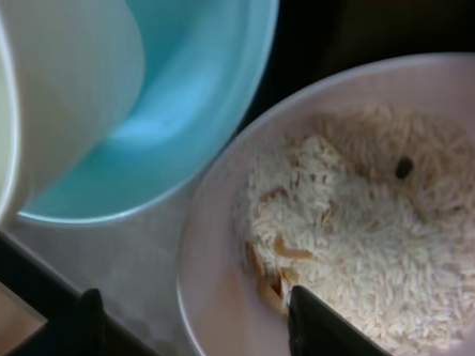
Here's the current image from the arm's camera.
The approach depth from the fingertips to the light-blue bowl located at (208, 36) is about 6.2 centimetres.
The alignment correction needed for the light-blue bowl in the gripper frame is 0.6 centimetres right and 7.0 centimetres up.
